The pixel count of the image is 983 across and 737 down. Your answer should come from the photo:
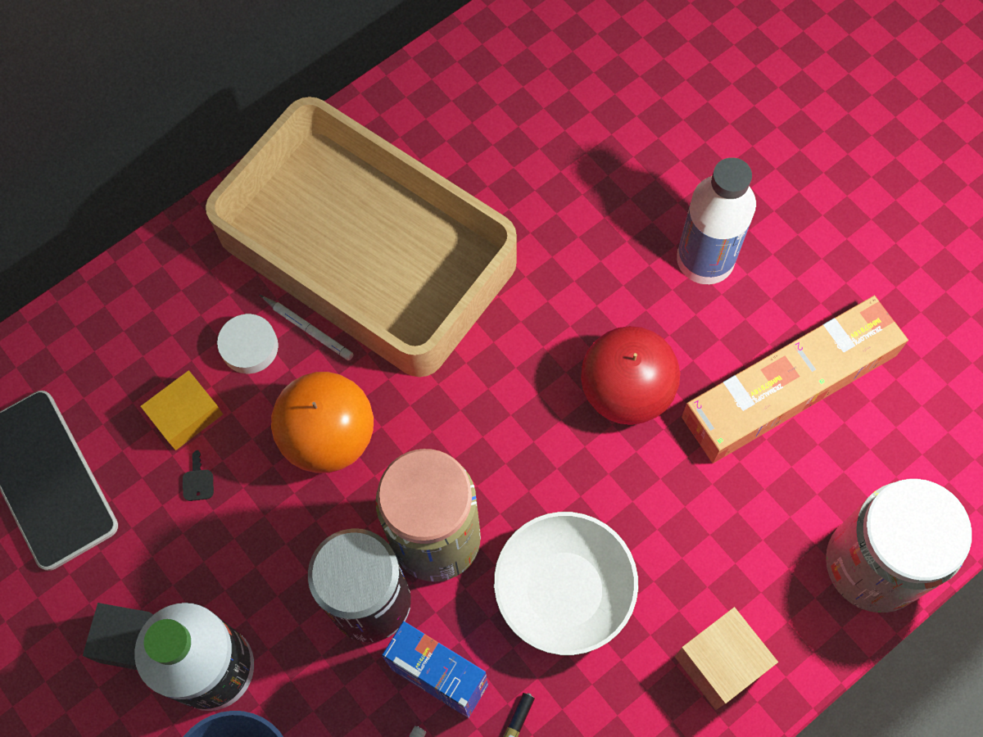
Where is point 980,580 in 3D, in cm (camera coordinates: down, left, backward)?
(30.7, -71.0, -185.5)

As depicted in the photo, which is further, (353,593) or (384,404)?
(384,404)

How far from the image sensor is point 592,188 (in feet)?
3.82

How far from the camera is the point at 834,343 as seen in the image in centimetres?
106.6

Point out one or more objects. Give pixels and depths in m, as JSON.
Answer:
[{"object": "block", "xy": [182, 410], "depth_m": 1.071}, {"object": "box", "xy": [436, 669], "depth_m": 0.930}]

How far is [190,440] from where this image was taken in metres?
1.09

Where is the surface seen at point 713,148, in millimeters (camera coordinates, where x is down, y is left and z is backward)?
(-202, -205, -1176)

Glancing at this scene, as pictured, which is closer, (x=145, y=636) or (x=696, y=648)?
(x=145, y=636)

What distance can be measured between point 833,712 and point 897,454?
33.19 inches

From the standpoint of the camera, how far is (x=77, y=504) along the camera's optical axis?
3.483 feet

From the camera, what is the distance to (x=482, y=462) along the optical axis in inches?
42.37

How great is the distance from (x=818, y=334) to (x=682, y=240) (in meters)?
0.14

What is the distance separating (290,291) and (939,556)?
22.71 inches

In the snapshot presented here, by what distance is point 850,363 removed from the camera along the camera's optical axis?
105.9 centimetres

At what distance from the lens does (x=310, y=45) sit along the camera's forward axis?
126.3cm

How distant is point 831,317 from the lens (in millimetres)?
1116

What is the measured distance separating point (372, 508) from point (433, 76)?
1.381ft

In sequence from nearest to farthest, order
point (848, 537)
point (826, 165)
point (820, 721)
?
point (848, 537) < point (826, 165) < point (820, 721)
